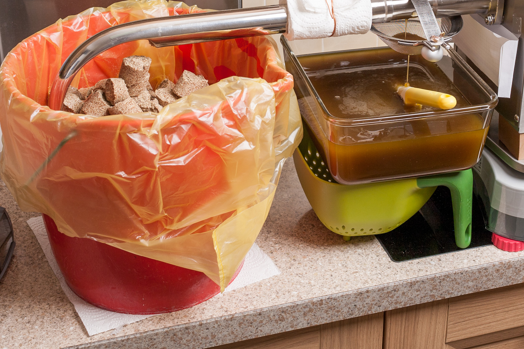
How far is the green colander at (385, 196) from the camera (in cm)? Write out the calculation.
Opposite edges: (297, 173), (472, 220)
Physical size ≈ 23.4 cm
Size in the image = √((472 - 297)² + (220 - 173)²) = 181 px
Focal length ≈ 770 px
Distance = focal length · physical size / size in the image = 770 · 23.4 / 181 = 99.5 cm
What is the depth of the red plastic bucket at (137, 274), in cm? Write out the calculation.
Opposite edges: (45, 225), (221, 290)
Physical size ≈ 21.4 cm
Size in the image = √((221 - 45)² + (290 - 225)²) = 188 px
Distance = focal length · physical size / size in the image = 770 · 21.4 / 188 = 87.6 cm
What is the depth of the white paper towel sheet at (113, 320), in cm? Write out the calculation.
Opposite edges: (37, 242), (279, 273)
Physical size ≈ 29.9 cm
Size in the image = √((279 - 37)² + (273 - 242)²) = 244 px
Distance = focal length · physical size / size in the image = 770 · 29.9 / 244 = 94.4 cm
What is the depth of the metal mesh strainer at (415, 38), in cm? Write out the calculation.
Opposite edges: (370, 31), (462, 21)
Physical size ≈ 12.0 cm
Size in the image = √((462 - 370)² + (31 - 21)²) = 93 px
Distance = focal length · physical size / size in the image = 770 · 12.0 / 93 = 99.4 cm
